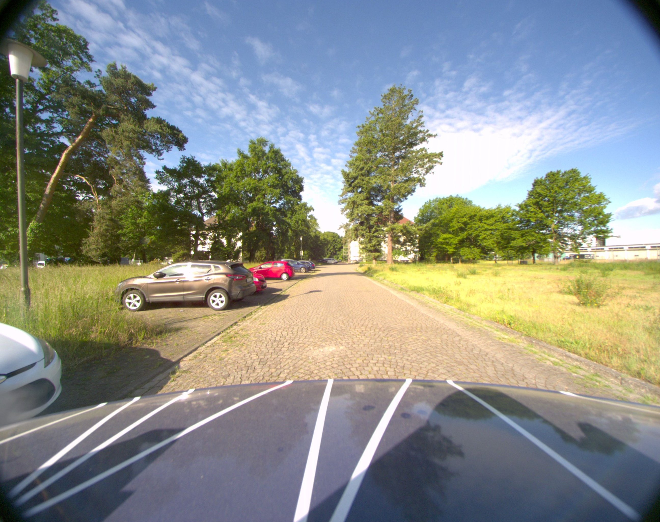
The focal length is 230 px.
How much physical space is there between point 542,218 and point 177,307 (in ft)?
114

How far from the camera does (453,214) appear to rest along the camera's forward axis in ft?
142

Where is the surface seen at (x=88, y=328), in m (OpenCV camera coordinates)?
(-4.50, 1.20, 4.31)

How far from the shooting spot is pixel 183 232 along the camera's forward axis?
129ft

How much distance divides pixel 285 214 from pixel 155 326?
53.7 m

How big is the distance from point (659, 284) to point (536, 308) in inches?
410

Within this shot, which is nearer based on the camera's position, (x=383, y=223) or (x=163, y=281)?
(x=163, y=281)

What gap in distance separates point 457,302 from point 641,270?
2208cm

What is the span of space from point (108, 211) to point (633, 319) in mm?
32974

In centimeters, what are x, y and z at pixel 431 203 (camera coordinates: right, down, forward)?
(2710, -1613, 6262)

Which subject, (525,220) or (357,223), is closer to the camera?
(525,220)

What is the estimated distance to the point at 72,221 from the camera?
22.5 metres

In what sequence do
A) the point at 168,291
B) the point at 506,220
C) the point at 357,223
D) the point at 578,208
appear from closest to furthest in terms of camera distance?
the point at 168,291
the point at 578,208
the point at 506,220
the point at 357,223

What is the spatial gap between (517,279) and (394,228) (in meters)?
19.4

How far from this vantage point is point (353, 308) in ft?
25.1

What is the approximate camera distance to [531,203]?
27.4 m

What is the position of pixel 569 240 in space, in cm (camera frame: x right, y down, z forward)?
(2777, -272, 2698)

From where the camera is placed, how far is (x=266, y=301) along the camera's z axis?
31.6 ft

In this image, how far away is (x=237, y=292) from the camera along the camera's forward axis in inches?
291

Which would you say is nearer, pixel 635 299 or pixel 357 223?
pixel 635 299

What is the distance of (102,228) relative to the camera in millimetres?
20861

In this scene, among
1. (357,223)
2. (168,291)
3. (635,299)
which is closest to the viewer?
(168,291)

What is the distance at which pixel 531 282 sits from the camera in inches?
505
